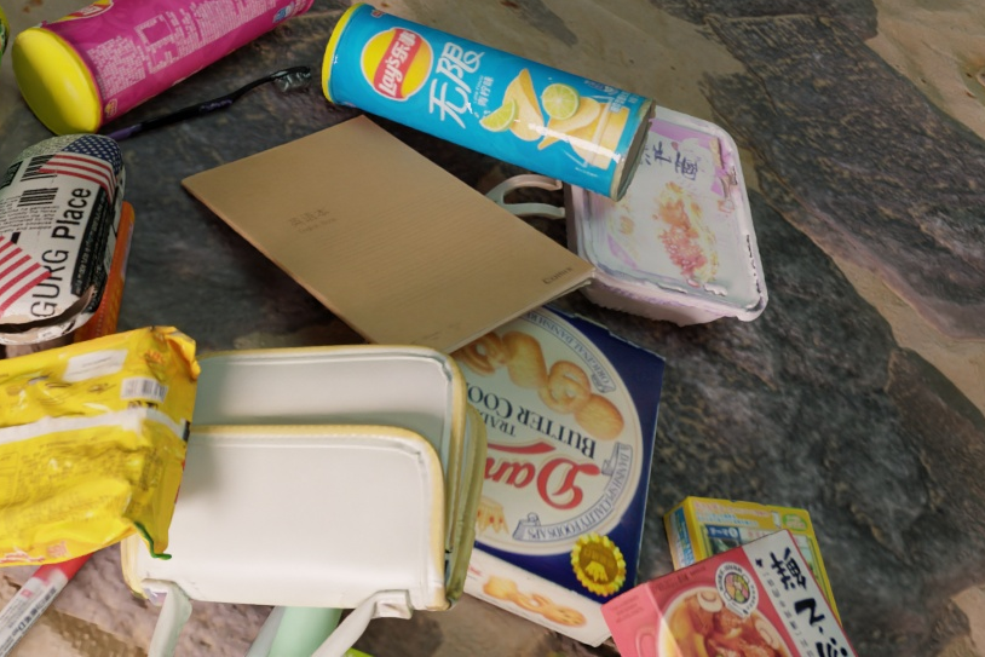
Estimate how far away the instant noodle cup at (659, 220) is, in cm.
77.6
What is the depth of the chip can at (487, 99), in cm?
73.0
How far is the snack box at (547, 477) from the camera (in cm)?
63.5
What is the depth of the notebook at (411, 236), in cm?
66.7
